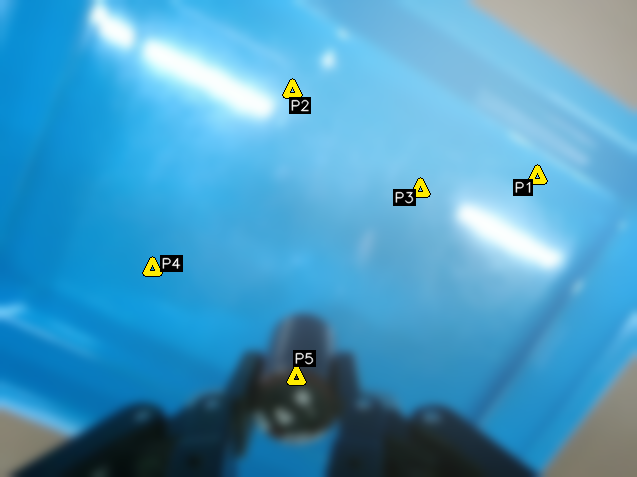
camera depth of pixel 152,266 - 20 centimetres
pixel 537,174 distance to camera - 20 centimetres
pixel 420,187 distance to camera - 20 centimetres
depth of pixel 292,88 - 19 centimetres
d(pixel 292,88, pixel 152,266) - 12 centimetres
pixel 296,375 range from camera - 13 centimetres
